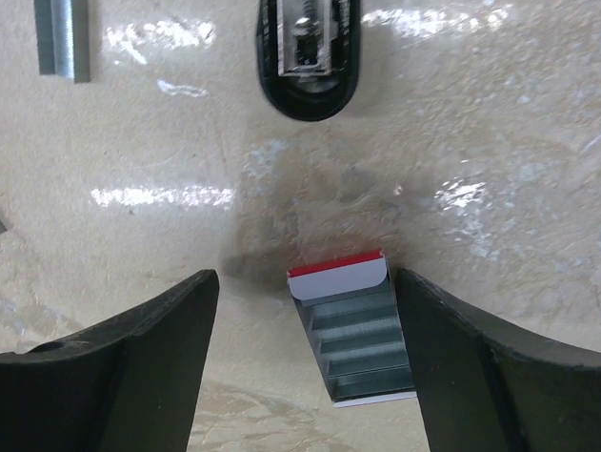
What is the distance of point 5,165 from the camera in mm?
152

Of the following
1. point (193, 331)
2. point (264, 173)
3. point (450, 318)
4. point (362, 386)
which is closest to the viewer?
point (450, 318)

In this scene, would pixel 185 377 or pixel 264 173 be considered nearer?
pixel 185 377

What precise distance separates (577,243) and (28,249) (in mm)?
226

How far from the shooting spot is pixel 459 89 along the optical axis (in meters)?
0.122

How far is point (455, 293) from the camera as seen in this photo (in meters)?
0.151

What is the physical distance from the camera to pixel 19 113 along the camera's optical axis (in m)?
0.142

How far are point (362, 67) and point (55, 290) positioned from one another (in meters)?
0.164

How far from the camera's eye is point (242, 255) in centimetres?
15.5

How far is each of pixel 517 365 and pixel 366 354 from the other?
0.101 meters

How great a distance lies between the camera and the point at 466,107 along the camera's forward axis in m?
0.124

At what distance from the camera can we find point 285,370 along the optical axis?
0.177 m

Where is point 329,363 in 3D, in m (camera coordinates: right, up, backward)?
(0.012, -0.060, -0.162)

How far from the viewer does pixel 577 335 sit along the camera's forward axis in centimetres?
15.2

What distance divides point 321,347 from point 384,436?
0.232 ft

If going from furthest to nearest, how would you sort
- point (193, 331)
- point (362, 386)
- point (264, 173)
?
1. point (362, 386)
2. point (264, 173)
3. point (193, 331)

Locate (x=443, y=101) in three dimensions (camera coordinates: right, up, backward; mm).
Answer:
(48, 41, -124)

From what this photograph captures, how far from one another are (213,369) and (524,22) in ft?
0.608

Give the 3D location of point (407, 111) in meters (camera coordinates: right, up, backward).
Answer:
(0.036, 0.039, -0.126)

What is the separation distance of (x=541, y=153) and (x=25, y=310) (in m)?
0.231

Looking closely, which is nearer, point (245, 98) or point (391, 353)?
point (245, 98)

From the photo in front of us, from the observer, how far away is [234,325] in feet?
0.557

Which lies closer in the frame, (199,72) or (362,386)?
(199,72)
